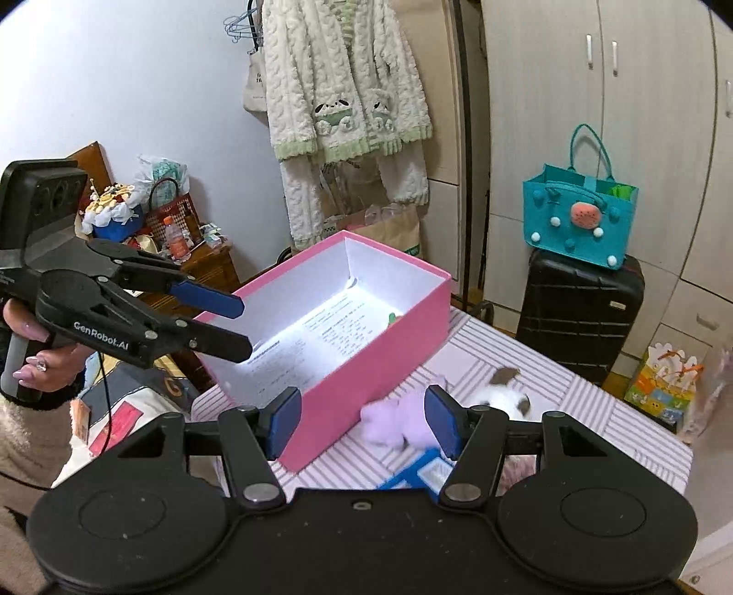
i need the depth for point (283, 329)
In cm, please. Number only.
51.8
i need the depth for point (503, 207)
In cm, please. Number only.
102.0
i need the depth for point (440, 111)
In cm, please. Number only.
104.4
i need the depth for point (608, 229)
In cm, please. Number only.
66.0
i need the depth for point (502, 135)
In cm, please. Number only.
86.6
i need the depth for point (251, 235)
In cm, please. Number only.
159.2
